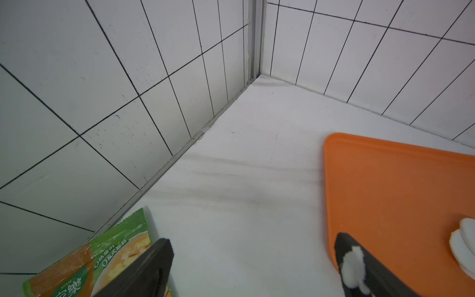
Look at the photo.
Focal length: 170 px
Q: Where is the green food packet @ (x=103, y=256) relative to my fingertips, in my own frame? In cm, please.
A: 17 centimetres to the left, 12 centimetres down, 7 centimetres forward
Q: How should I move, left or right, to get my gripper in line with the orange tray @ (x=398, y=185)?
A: Right
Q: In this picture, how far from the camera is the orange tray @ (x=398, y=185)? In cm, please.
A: 27 centimetres
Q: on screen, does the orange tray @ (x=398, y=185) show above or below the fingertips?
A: Above
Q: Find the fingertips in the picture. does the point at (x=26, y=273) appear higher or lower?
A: Lower
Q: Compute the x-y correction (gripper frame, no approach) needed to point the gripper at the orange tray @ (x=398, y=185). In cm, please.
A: 25 centimetres to the right, 8 centimetres down
